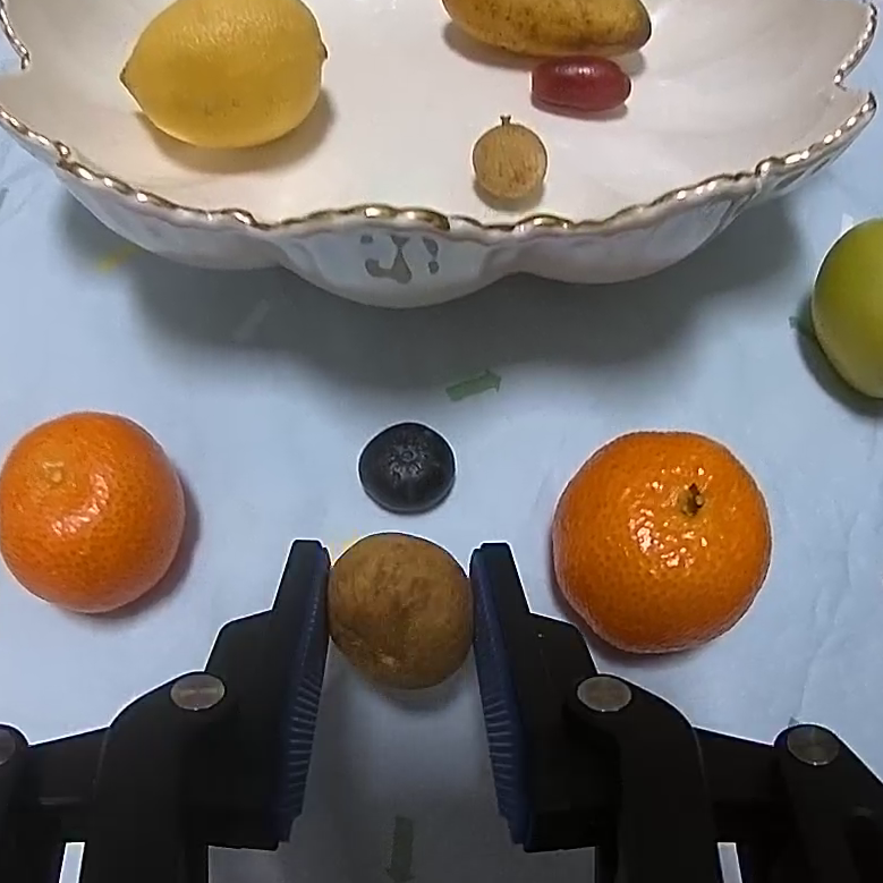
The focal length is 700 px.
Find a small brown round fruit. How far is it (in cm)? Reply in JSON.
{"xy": [399, 610], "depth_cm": 10.9}
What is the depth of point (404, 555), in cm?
11.3
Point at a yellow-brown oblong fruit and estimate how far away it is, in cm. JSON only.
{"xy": [543, 3], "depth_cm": 20.7}
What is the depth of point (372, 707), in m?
0.138
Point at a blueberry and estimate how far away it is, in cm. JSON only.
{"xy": [407, 466], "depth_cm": 15.6}
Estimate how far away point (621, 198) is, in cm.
19.6
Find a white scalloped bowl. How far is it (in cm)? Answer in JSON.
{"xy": [396, 263], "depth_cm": 12.9}
